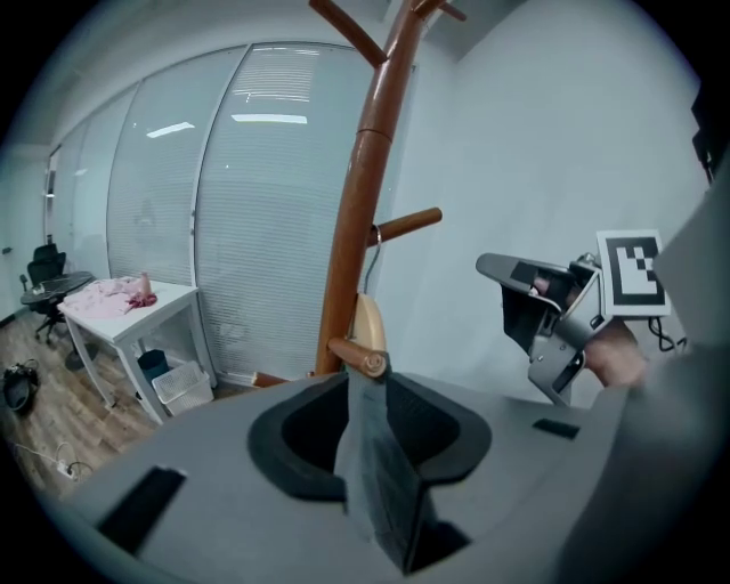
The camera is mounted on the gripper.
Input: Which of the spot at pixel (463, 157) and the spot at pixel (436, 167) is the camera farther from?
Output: spot at pixel (436, 167)
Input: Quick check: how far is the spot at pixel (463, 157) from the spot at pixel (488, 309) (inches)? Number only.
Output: 29.8
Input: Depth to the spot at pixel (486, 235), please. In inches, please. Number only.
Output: 22.6
